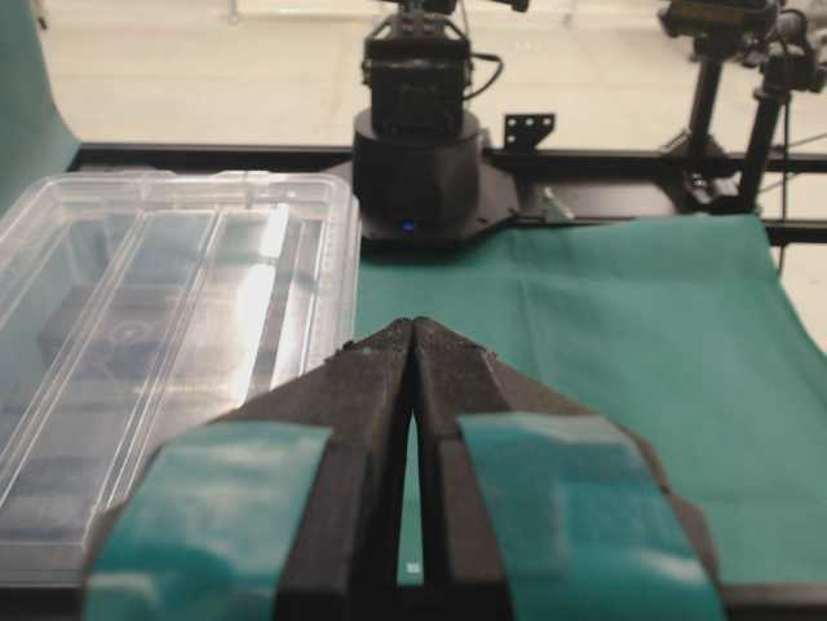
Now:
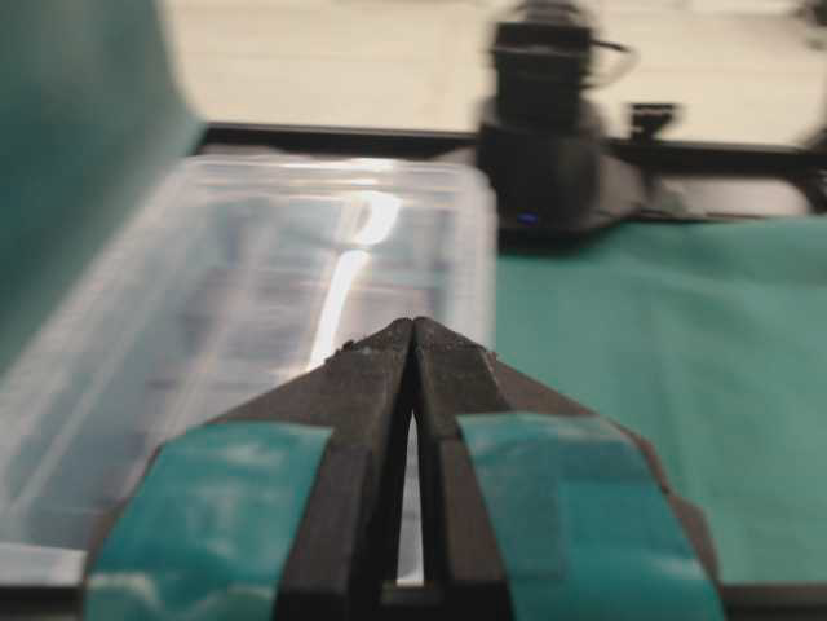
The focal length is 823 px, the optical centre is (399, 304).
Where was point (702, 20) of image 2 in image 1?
[583, 36]
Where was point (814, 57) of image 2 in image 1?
[689, 68]
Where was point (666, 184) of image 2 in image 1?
[541, 190]
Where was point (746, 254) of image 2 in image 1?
[617, 254]
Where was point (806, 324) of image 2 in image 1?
[675, 318]
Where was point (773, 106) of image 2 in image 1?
[651, 117]
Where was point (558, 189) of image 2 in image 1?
[435, 198]
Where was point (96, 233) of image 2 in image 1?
out of view
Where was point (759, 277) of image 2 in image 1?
[630, 276]
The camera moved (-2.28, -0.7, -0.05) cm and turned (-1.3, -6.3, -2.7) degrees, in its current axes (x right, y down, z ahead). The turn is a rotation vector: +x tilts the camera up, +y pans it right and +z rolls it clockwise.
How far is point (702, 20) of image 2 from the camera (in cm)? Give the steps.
In image 1: (583, 36)
Lens distortion: small
Without the rotation = (583, 36) rotated by (1.3, 6.3, 2.7) degrees = (696, 18)
Parallax in x = 696 − 702 = -6 px, too small to triangulate
Estimated depth ≈ 302.3 cm
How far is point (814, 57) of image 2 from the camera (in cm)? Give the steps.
In image 1: (689, 68)
Lens distortion: small
Without the rotation = (689, 68) rotated by (1.3, 6.3, 2.7) degrees = (810, 53)
Parallax in x = 810 − 814 = -4 px, too small to triangulate
Estimated depth ≈ 267.0 cm
